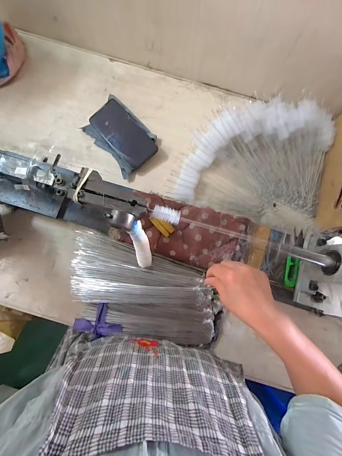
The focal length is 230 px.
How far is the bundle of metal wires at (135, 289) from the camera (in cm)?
44.2
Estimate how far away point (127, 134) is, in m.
0.501
